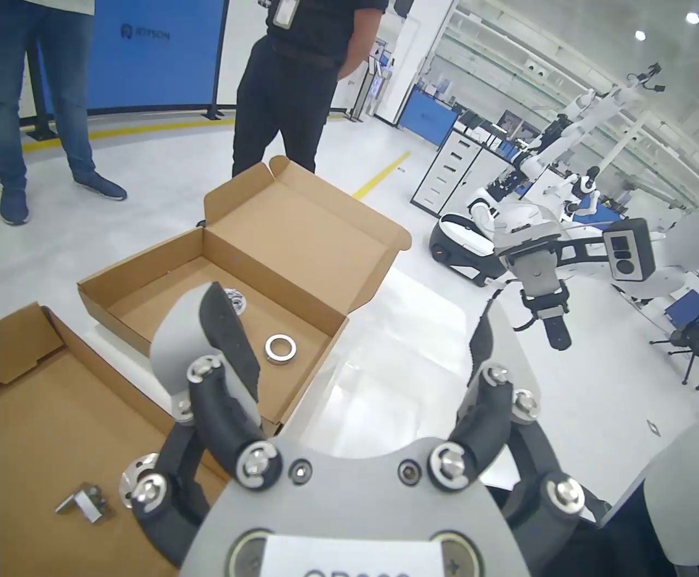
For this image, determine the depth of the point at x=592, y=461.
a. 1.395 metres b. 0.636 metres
a.
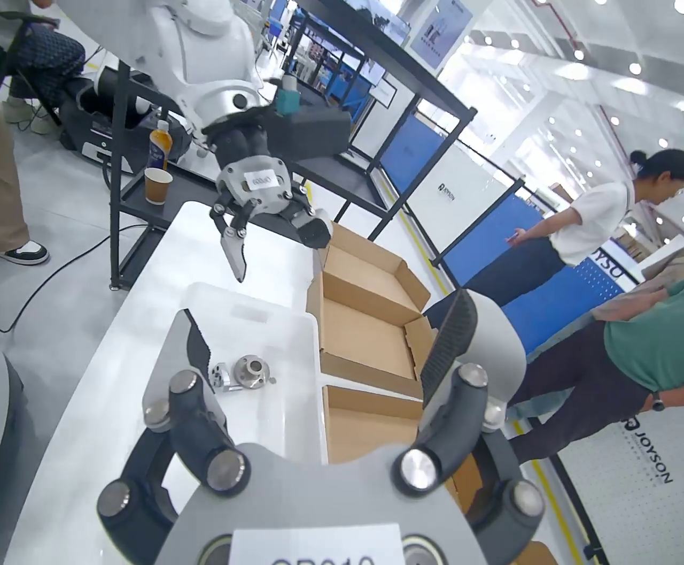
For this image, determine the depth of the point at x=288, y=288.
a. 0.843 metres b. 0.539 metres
b.
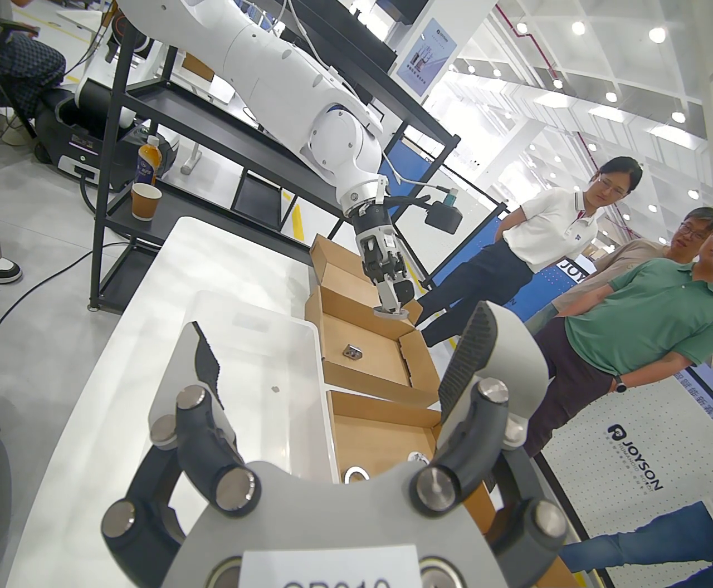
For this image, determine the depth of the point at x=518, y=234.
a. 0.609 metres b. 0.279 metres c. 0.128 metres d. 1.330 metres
d.
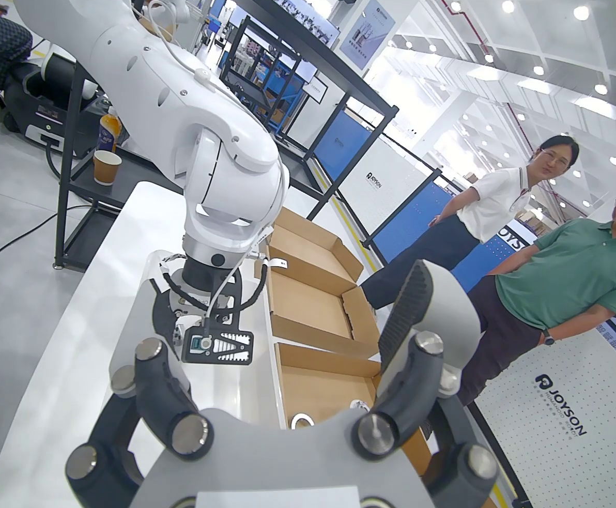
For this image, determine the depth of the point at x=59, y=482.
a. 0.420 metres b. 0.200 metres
b.
